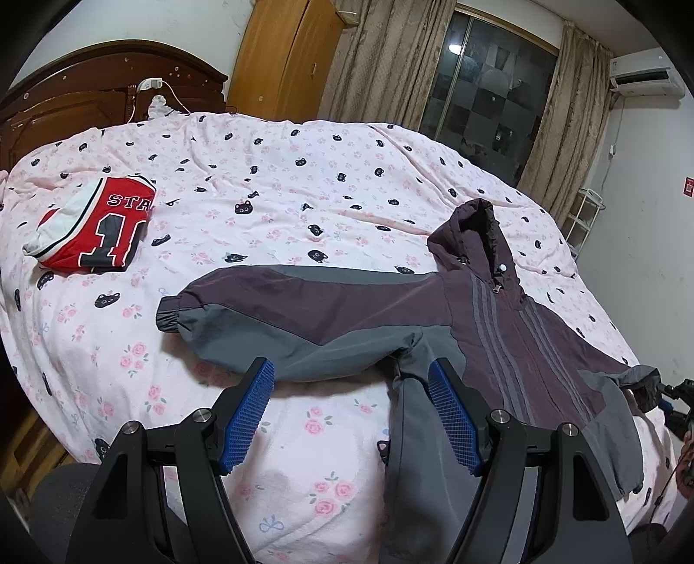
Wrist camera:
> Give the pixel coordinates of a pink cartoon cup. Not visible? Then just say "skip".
skip
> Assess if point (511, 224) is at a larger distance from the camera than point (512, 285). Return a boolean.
True
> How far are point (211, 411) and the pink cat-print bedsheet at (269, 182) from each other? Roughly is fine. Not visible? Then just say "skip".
650 mm.
